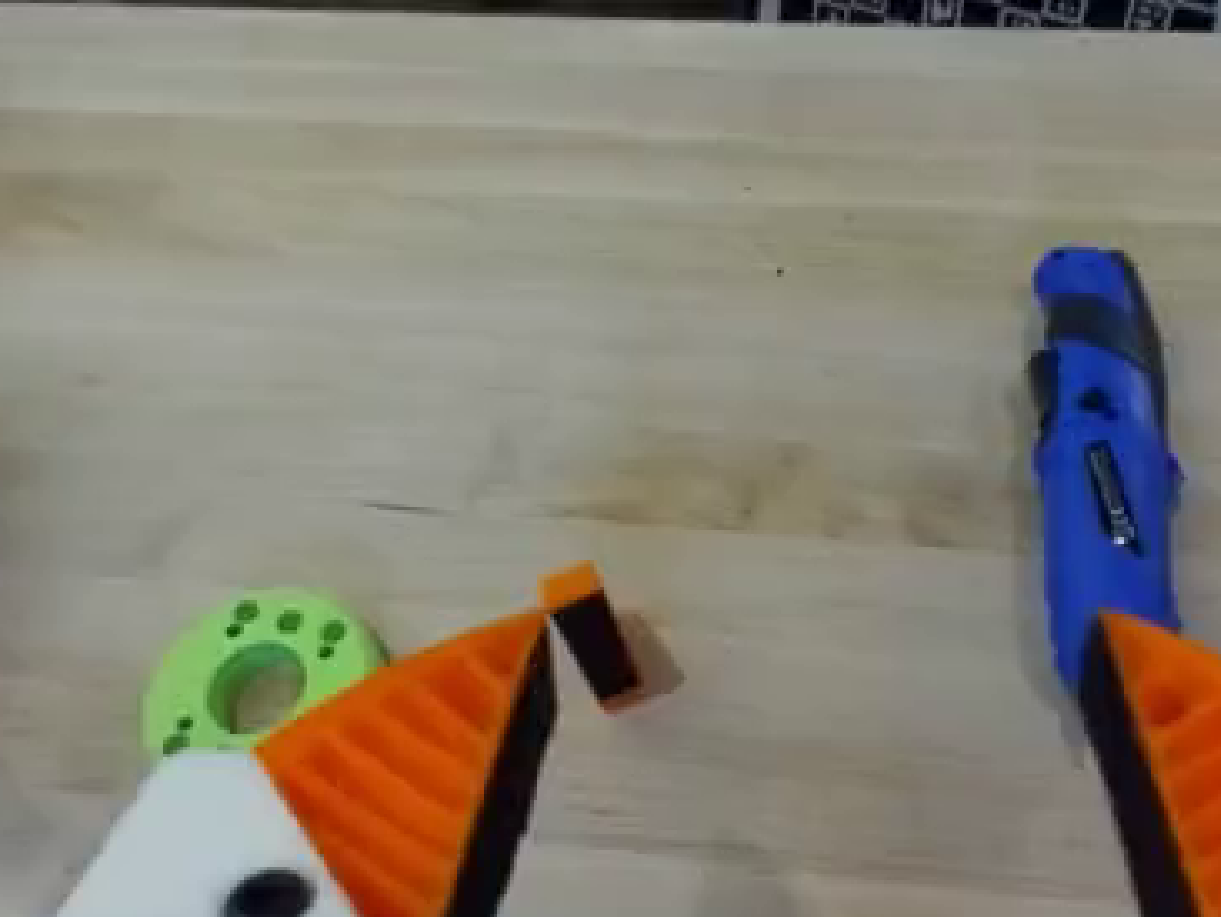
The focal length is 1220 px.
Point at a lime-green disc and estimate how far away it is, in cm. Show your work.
Pixel: (285, 628)
Edge pixels: (146, 728), (344, 611)
Size in the image = √((344 - 146)² + (728 - 611)²) = 230 px
True size ≈ 8.4 cm
Depth = focal length × true size / size in the image = 1220 × 8.4 / 230 = 44.6 cm
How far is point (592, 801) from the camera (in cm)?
45.8
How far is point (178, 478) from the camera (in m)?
0.540
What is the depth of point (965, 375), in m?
0.538
